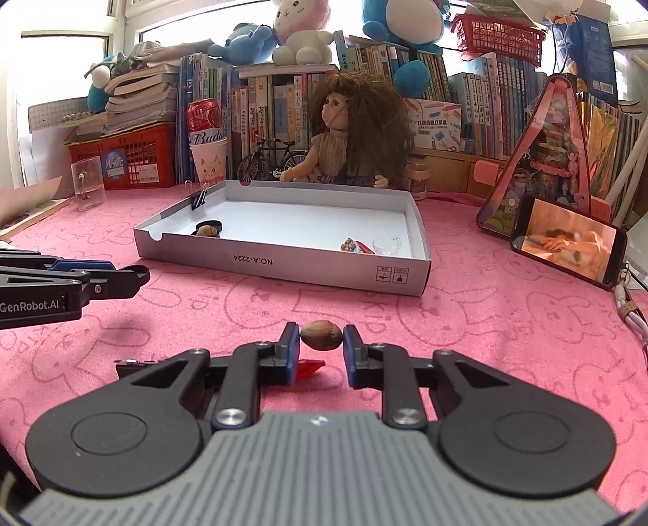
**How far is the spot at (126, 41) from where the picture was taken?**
Approximately 67.7 centimeters.

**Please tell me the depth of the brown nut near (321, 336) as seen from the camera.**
Somewhere near 13.4 centimeters.

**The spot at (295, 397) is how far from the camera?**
16.1 centimeters, roughly.

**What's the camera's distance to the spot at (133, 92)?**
About 53.1 centimeters from the camera.

